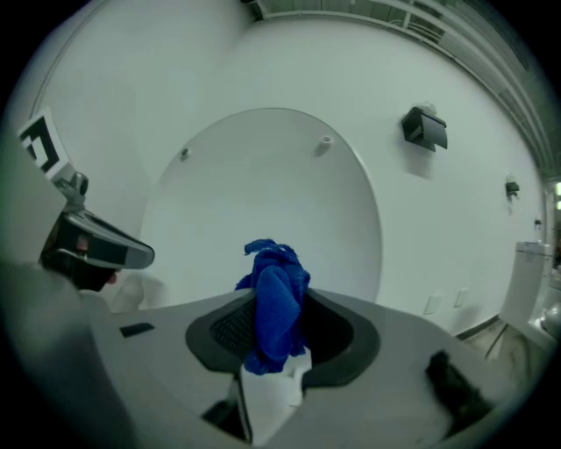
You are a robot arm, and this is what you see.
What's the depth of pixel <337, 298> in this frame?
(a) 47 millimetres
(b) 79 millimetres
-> (b) 79 millimetres
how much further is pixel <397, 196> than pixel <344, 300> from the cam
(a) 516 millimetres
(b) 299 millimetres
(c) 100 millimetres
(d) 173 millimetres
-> (b) 299 millimetres
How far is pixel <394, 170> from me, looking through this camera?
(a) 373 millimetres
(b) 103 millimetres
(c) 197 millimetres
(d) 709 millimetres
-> (a) 373 millimetres
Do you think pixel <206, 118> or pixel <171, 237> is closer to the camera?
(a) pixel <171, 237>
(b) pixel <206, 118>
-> (a) pixel <171, 237>
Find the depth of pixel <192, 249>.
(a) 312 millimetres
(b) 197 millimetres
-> (b) 197 millimetres
